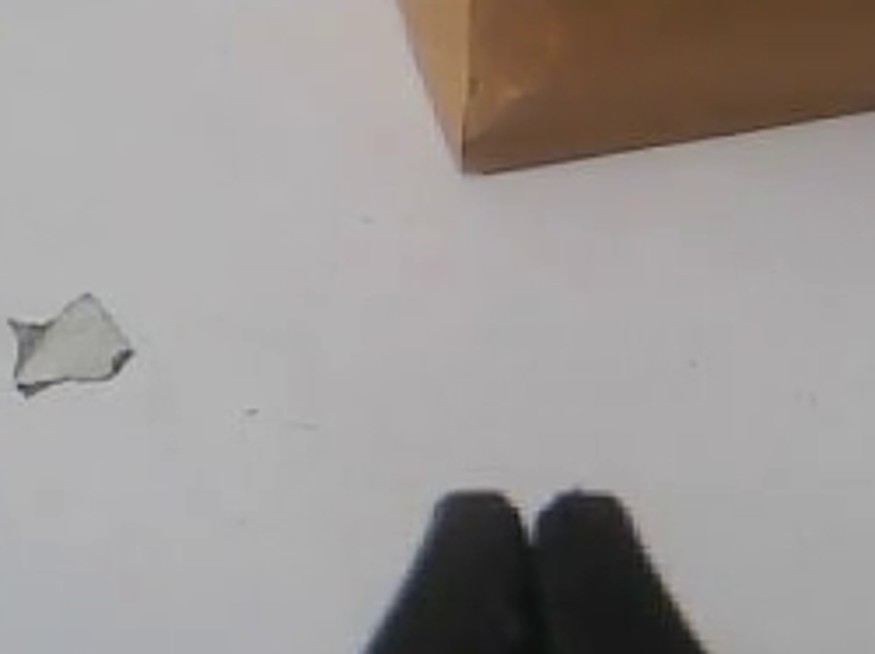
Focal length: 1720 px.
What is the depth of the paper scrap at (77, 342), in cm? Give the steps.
Actual size: about 1.9 cm
Opposite edges: (14, 365), (120, 328)
Size in the image = sqrt((120 - 14)^2 + (365 - 328)^2) = 112 px
Depth = focal length * actual size / size in the image = 1720 * 1.9 / 112 = 29.2 cm
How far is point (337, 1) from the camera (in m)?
0.387
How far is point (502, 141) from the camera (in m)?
0.339
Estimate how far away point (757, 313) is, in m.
0.317
